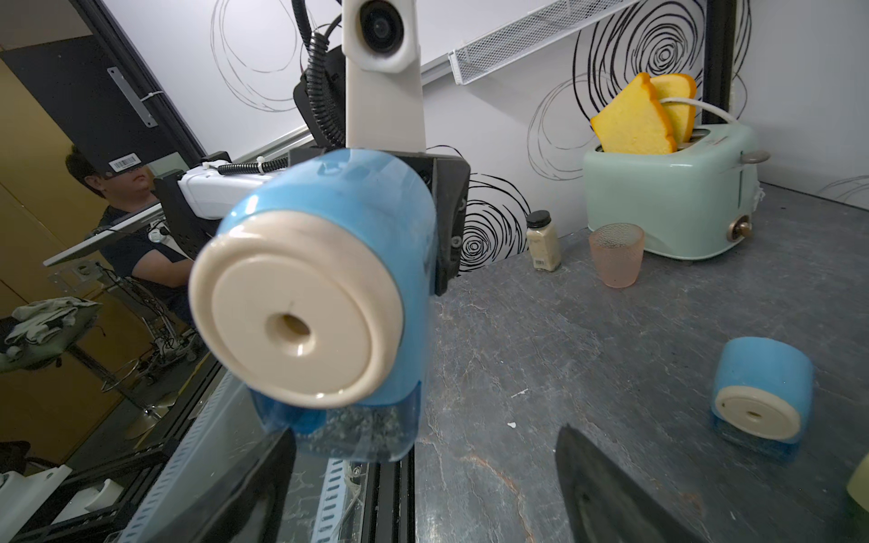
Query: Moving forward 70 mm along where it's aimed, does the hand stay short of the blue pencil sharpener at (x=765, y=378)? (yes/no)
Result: Yes.
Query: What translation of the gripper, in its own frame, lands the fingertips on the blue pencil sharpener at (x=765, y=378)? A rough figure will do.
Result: You'd move 280 mm right, 99 mm down and 128 mm forward.
